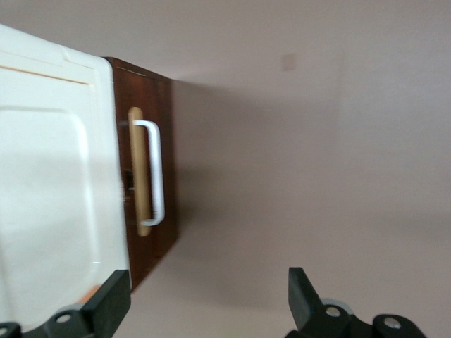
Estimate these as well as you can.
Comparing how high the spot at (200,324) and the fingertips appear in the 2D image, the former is lower.
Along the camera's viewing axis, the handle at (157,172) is 439 mm out.
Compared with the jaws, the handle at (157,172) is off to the left.
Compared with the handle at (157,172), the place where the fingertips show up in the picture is lower.
